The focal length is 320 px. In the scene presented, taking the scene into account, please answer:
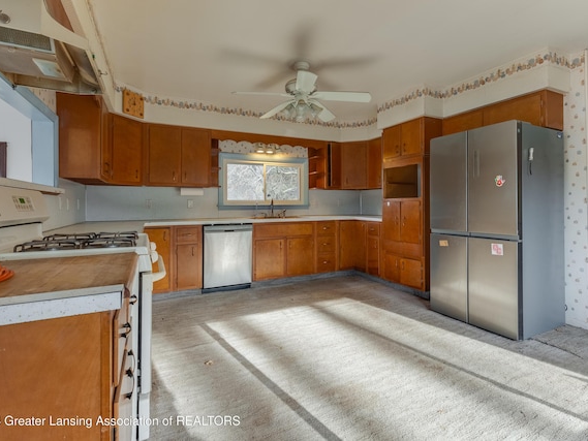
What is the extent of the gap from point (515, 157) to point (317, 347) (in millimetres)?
2165

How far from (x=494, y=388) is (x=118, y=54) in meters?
3.87

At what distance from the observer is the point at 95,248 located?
4.90 feet

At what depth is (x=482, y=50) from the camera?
9.02ft

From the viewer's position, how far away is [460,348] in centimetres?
237

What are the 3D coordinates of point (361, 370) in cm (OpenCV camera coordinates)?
(45, 99, 210)

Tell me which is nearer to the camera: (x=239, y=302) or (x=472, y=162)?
(x=472, y=162)

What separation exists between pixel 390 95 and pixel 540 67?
1.57 meters

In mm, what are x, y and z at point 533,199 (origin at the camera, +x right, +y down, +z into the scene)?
(1967, -170, 2548)

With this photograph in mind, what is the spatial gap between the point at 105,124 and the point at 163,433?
2.78 metres

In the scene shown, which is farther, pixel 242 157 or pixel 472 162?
pixel 242 157

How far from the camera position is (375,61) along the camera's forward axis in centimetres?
299

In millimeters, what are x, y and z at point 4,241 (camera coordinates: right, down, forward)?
(-1314, 94, 1482)

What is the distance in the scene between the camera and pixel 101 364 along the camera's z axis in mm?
738

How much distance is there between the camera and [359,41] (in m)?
2.62

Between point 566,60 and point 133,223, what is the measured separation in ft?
14.6

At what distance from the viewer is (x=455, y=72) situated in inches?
127

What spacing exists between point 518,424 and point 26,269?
7.23 feet

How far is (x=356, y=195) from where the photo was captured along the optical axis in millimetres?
5615

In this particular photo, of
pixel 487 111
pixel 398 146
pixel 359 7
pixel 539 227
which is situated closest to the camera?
pixel 359 7

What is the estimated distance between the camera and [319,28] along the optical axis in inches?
95.8

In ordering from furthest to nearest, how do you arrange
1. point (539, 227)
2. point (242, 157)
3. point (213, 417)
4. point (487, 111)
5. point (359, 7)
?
point (242, 157) → point (487, 111) → point (539, 227) → point (359, 7) → point (213, 417)

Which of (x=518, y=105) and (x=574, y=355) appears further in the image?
(x=518, y=105)
